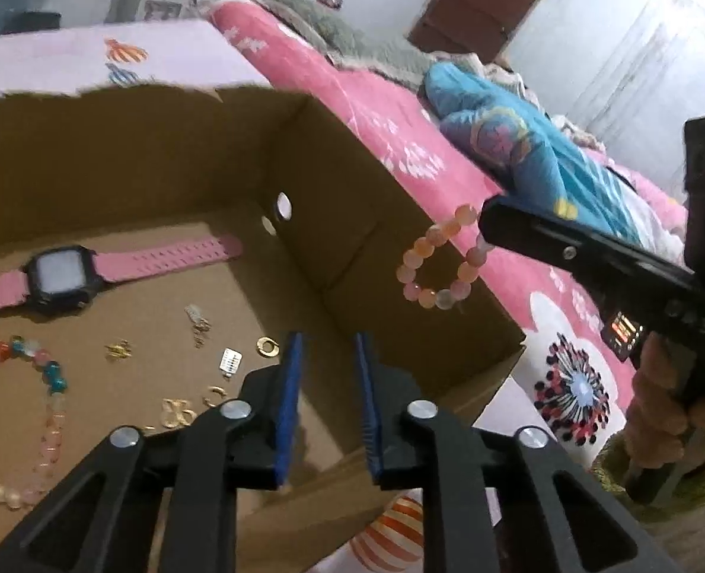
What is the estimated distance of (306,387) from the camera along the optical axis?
229mm

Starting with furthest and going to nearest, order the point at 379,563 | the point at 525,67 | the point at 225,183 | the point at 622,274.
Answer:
the point at 525,67, the point at 225,183, the point at 379,563, the point at 622,274

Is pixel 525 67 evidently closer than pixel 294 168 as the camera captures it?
No

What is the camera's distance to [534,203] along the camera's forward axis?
23.02 inches

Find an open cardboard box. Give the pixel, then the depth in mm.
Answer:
(375, 230), 227 mm

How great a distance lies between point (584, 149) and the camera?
1.174 metres

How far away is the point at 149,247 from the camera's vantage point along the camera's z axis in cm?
22.5

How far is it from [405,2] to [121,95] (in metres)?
3.011

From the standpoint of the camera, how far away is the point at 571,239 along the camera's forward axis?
12.2 cm

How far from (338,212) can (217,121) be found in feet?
0.337

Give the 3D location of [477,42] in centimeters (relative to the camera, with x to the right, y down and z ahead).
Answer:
(97.8, -180.0, 218.0)

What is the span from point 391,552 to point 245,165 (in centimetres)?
29.2

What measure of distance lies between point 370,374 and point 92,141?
0.194 m

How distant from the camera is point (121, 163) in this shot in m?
0.184

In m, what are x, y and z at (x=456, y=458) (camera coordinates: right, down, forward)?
(0.021, 0.035, 0.065)

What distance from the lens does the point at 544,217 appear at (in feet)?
0.430

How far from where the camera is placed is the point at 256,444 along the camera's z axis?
7.2 centimetres

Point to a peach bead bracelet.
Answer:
[437,261]

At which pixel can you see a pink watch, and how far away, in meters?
(60, 279), 0.162 meters

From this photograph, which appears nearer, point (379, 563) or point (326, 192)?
point (379, 563)
